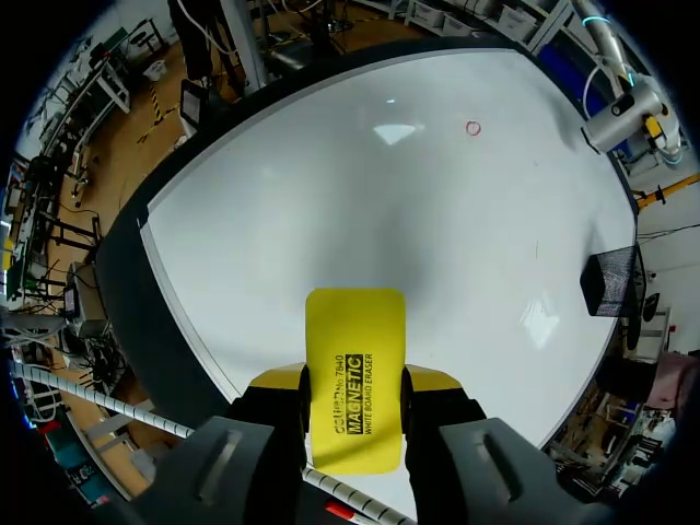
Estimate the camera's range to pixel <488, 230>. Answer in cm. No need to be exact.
~20 cm
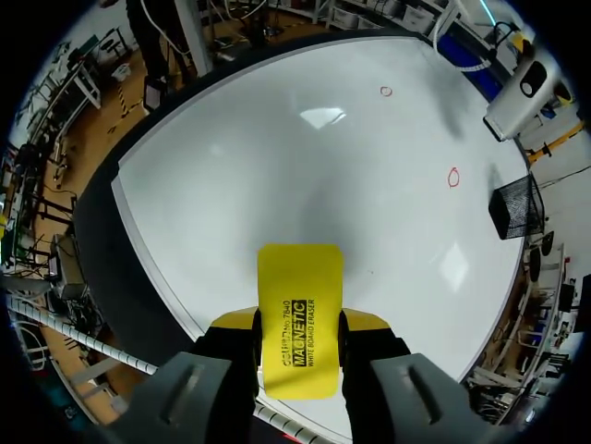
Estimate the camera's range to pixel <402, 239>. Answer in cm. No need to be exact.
~18 cm
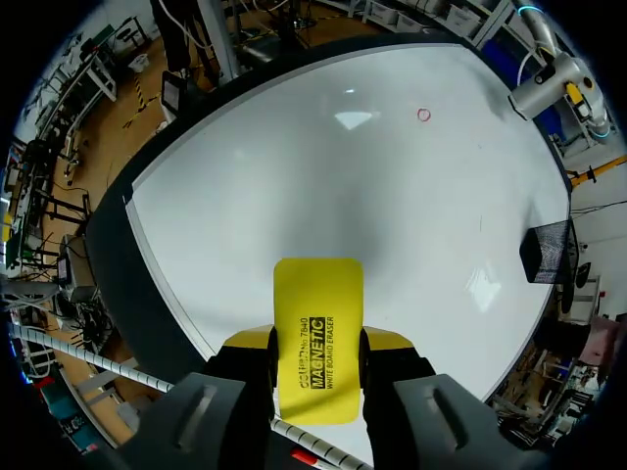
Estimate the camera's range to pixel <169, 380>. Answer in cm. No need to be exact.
~16 cm
